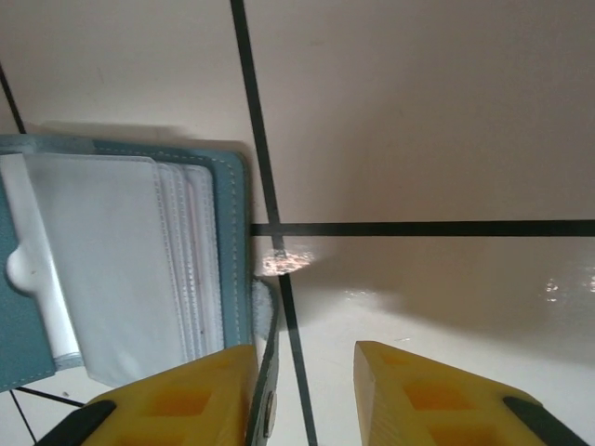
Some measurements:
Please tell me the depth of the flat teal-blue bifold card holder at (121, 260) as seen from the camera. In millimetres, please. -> Roughly 128 millimetres.
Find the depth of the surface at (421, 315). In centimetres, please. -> Roughly 10.2 centimetres.
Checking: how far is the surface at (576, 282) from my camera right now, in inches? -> Roughly 3.3 inches.
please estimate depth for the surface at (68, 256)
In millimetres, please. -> Roughly 138 millimetres.
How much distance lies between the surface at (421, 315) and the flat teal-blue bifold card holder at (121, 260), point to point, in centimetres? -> Roughly 10.0 centimetres.
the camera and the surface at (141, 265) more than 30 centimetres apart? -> No.
